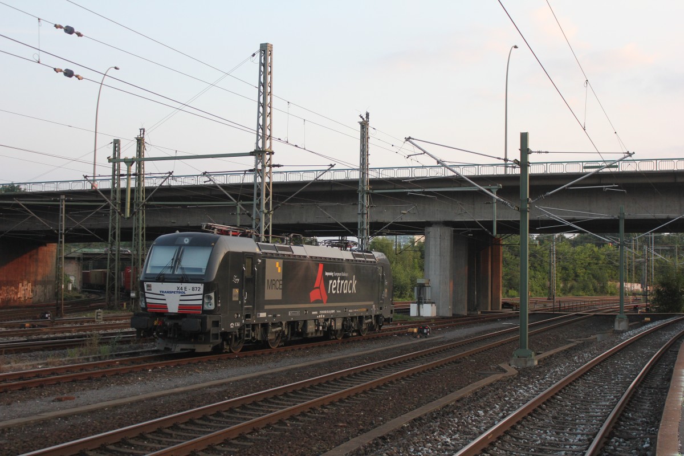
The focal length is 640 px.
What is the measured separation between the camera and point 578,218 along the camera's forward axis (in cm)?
3956

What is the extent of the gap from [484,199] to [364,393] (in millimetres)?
30514

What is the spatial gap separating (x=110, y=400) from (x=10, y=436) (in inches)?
103

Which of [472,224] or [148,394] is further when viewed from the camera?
[472,224]

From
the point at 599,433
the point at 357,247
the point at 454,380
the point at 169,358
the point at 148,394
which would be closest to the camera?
the point at 599,433

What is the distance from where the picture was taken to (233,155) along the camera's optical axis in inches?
950

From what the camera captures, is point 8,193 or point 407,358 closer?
point 407,358

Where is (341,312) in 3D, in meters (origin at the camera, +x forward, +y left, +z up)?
(23.78, 0.01, -3.10)

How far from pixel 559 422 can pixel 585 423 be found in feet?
1.39

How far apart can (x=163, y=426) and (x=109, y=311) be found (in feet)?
98.9

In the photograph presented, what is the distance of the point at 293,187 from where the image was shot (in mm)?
42281

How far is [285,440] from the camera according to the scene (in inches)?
350

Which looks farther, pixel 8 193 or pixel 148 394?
pixel 8 193

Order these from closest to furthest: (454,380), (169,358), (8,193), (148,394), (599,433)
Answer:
(599,433), (148,394), (454,380), (169,358), (8,193)

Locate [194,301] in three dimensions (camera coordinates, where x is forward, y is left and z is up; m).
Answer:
(16.83, 3.85, -1.93)

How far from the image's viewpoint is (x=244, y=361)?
17.2 meters

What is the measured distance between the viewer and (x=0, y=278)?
5106 cm

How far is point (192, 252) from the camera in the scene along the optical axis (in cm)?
1736

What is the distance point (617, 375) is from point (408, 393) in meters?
6.97

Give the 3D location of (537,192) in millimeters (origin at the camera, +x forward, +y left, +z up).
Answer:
(40094, -12146, 2181)

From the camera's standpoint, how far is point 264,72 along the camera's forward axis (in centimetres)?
2506

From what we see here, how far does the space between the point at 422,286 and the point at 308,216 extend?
9173mm

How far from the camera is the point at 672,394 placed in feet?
38.5
